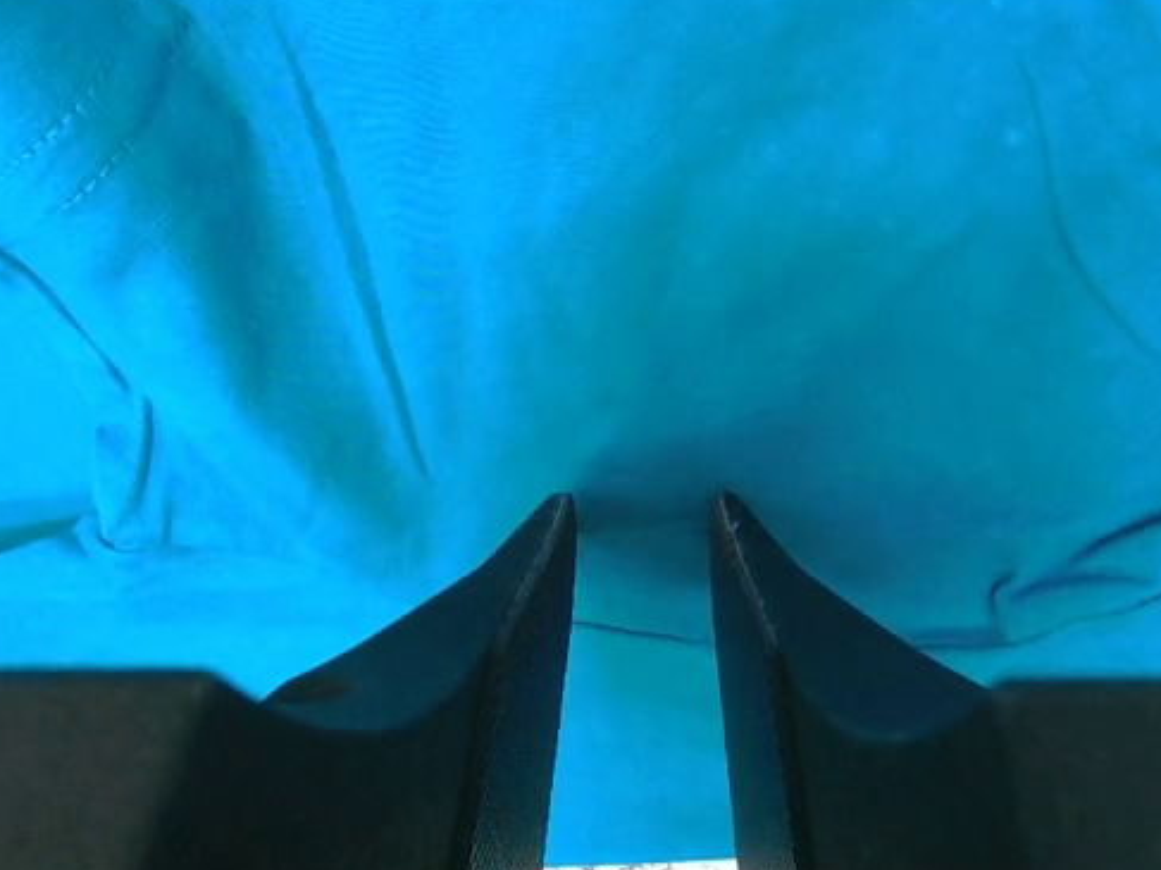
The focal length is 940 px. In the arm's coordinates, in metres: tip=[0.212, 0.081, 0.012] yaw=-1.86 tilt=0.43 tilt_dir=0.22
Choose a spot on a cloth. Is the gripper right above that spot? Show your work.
Cloth: pixel (911, 182)
Where the gripper would land: (646, 501)
Offset right in the picture ~ 0.035 m
Offset up in the picture ~ 0.054 m
Picture right, in the arm's axes = (cos(yaw), sin(yaw)) = (cos(-1.86), sin(-1.86)) = (-0.285, -0.958)
Picture up, in the arm's axes = (-sin(yaw), cos(yaw)) = (0.958, -0.285)
Move = offset right * picture right + offset up * picture up = 0.035 * (-0.285, -0.958) + 0.054 * (0.958, -0.285) = (0.042, -0.049) m
Target = tip + move = (0.212, 0.081) + (0.042, -0.049) = (0.254, 0.032) m
Length of the move = sqrt(0.042**2 + (-0.049)**2) = 0.065 m
Lined up (within 0.02 m)? 0.065 >= 0.02, so no
